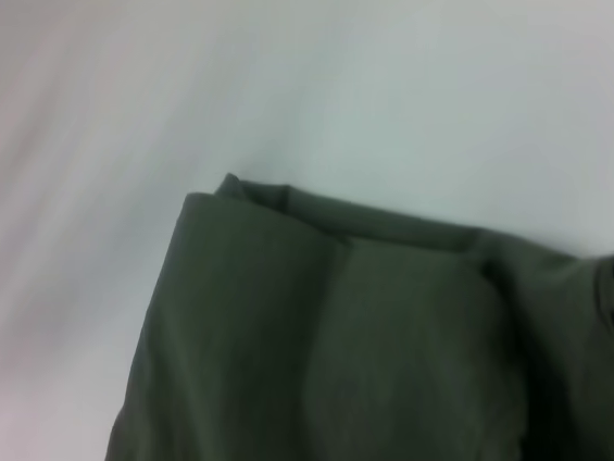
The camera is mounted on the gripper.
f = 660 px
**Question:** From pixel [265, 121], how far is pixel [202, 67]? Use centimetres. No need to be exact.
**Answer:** Looks like 9 cm.

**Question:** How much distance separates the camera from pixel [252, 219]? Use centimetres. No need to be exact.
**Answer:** Depth: 32 cm.

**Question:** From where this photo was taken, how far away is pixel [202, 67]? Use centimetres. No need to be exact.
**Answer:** 47 cm, roughly.

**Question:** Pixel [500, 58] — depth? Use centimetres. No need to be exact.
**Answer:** It's about 33 cm away.

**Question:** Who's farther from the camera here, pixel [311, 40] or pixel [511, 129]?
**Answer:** Pixel [311, 40].

